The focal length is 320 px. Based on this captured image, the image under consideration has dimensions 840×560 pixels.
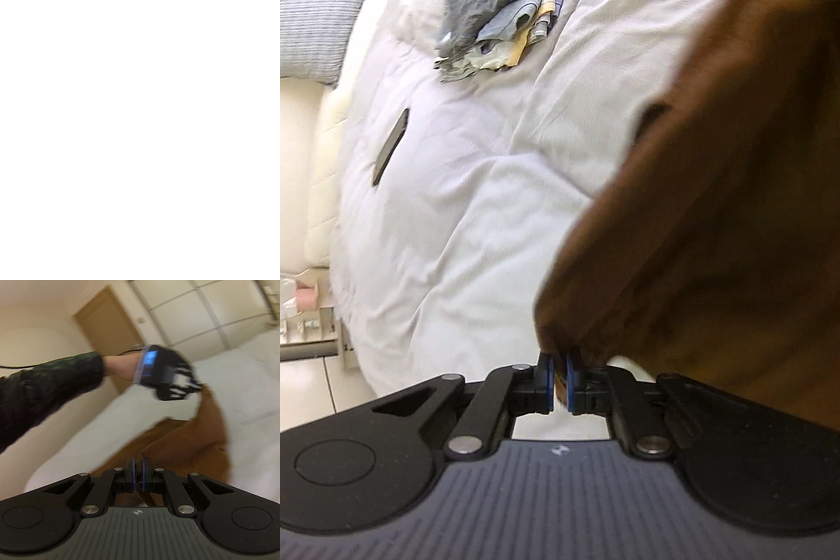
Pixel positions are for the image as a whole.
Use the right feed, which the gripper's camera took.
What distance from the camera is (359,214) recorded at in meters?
0.57

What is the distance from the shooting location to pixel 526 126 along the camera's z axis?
0.34 meters

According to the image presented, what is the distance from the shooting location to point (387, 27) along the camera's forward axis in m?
0.58

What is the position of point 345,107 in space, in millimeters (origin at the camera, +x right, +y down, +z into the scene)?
(-727, -582, 795)

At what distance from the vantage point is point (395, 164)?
452 millimetres

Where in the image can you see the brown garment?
(760,215)

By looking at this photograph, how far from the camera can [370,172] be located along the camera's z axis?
54.7 centimetres

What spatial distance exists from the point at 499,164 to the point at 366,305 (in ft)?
1.64

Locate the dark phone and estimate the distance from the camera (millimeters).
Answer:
(390,145), 479 millimeters

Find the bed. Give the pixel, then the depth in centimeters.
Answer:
(463, 224), 41.9 centimeters

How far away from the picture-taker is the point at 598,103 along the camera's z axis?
279 millimetres

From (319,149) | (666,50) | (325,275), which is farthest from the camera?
(325,275)

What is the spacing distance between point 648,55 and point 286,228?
62.76 inches

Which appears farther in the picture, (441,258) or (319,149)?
(319,149)

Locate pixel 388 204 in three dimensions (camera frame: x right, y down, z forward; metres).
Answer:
(-0.288, -0.126, 0.481)

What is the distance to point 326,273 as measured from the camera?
1367 millimetres

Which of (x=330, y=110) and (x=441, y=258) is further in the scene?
(x=330, y=110)

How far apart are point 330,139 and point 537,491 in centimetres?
127.8

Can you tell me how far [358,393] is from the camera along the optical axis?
1629 millimetres

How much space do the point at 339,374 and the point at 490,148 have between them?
6.511 feet
